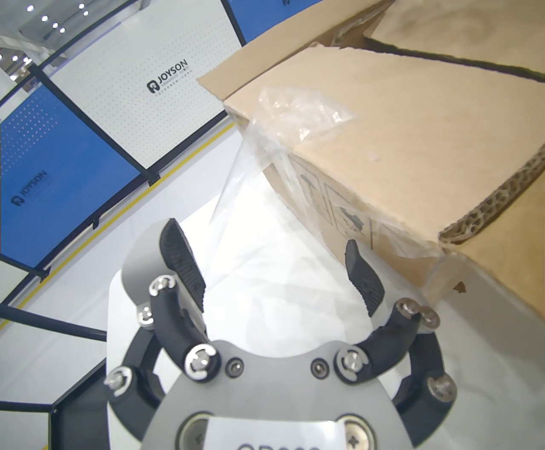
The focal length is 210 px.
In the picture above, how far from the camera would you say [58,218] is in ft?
5.66

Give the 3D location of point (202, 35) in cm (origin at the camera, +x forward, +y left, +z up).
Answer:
(166.6, 66.1, 165.1)

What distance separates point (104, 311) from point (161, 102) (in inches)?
68.30

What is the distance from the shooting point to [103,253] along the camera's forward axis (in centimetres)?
162.4

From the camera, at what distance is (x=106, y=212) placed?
195.8 centimetres

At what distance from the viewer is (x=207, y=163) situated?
1.82m

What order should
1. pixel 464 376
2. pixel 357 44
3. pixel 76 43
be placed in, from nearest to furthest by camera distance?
1. pixel 464 376
2. pixel 357 44
3. pixel 76 43

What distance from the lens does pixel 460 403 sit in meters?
0.13

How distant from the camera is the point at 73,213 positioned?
1.78 m

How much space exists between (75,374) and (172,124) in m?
2.01

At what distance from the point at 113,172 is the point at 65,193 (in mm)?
422

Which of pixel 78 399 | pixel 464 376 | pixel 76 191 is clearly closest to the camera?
pixel 464 376

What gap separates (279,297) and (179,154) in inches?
89.81

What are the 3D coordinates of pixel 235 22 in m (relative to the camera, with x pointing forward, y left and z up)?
(1.739, 0.390, 1.844)

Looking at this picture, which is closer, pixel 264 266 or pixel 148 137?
pixel 264 266

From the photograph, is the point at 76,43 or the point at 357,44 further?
the point at 76,43

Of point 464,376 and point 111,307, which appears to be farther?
point 111,307

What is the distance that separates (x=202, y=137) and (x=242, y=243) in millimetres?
2230

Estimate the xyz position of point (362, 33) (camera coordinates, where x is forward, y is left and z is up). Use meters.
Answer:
(0.226, -0.100, 0.228)

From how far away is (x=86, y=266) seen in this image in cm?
161.5

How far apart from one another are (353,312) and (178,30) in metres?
2.35

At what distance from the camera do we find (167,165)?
6.865ft

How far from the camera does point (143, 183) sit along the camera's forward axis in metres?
2.02
